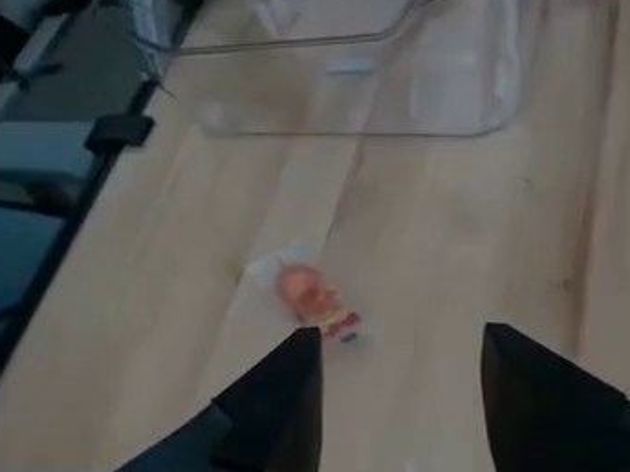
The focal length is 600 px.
**Question:** what is distance of the point at (74, 467) to the camera
Tell me briefly.
**Answer:** I'd estimate 323 millimetres.

**Question:** Roughly how far is the point at (543, 251) from the point at (420, 368) in the actual scene? Tell me briefly.
**Answer:** 82 millimetres or so.

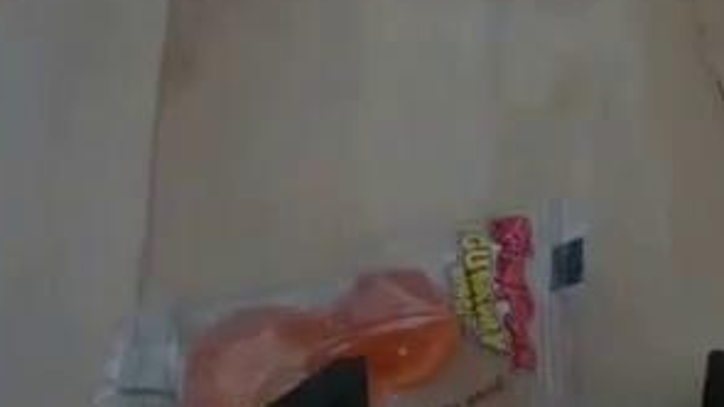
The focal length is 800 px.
**Question:** what is distance of the point at (661, 241) to the camera
Tell me briefly.
**Answer:** I'd estimate 117 millimetres.

**Question:** Roughly how far is the point at (231, 339) from the point at (442, 221) in the actual scene? Tell me briefly.
**Answer:** 40 millimetres or so.

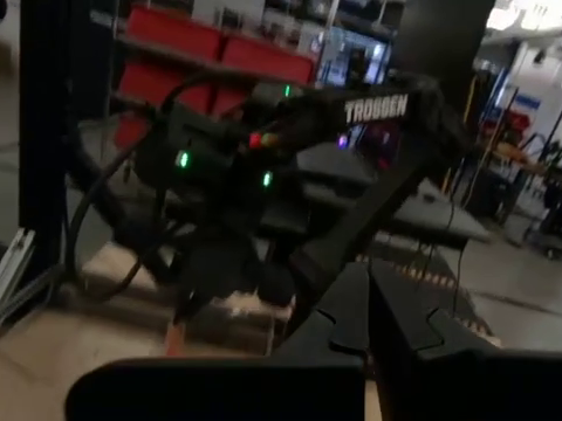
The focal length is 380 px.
**Question:** what is distance of the point at (535, 321) to the camera
Tell me briefly.
**Answer:** I'd estimate 2538 millimetres.

**Question:** Roughly how far is the point at (350, 32) from the point at (480, 297) in the actual scene? Tell me briefly.
**Answer:** 2817 millimetres or so.

